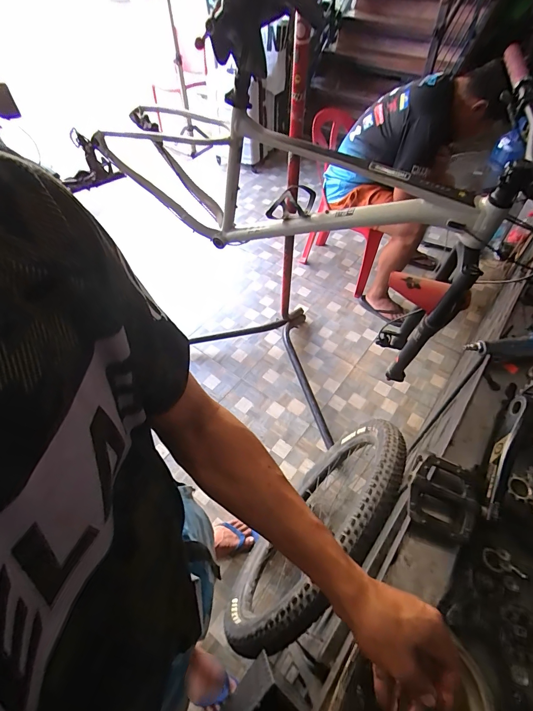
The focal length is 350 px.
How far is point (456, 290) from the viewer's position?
31.04 inches

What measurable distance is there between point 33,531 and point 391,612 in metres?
0.314

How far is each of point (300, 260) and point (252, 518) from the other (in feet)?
6.387

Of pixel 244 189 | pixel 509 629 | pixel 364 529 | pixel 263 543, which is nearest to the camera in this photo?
pixel 509 629

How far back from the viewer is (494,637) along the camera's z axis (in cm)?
42.2

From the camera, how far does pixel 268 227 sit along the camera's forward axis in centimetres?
101.5

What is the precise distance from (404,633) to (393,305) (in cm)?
168.8

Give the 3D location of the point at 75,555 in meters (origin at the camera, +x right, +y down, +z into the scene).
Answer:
(-0.117, 0.122, 0.213)

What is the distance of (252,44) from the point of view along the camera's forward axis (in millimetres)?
656

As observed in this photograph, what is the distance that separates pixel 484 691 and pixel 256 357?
4.709ft

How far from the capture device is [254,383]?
5.452 feet

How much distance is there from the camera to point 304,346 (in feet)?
5.741

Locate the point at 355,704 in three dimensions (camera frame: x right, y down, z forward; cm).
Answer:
(10.2, 40.3, 40.1)

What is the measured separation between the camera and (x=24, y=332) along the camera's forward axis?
7.19 inches

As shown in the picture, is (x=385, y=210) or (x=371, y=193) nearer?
(x=385, y=210)

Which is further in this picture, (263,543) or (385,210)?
(263,543)

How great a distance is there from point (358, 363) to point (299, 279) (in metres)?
0.664

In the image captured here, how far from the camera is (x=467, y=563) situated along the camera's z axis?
471mm

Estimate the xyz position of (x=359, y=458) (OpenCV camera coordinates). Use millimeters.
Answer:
(379, 420, 1412)

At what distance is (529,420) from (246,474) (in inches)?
17.41

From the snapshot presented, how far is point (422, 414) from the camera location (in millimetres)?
1521

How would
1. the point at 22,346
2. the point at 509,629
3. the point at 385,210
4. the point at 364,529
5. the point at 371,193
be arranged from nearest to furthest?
the point at 22,346, the point at 509,629, the point at 364,529, the point at 385,210, the point at 371,193

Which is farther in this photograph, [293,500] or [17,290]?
[293,500]
